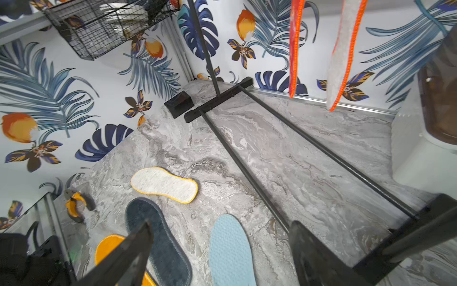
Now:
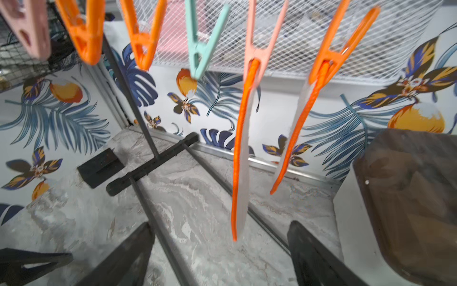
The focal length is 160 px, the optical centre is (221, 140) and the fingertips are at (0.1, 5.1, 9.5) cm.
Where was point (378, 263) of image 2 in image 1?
[421, 140]
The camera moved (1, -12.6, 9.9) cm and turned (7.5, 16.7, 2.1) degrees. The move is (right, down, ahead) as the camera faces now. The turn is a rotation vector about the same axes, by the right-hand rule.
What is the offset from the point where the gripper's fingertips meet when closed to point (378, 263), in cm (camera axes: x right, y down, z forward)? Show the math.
Same point in image 1: (421, 140)
Lens distortion: small, but non-square pixels can throw off triangulation
Depth by eye ~ 21.3 cm
Right of the camera ~ 21.0 cm
Down from the camera ~ 15.3 cm
Offset = (right, down, depth) - fingertips = (21.0, 15.3, 21.3) - (0.1, 5.1, 9.5) = (20.9, 10.2, 11.8) cm
Between the fingers? no
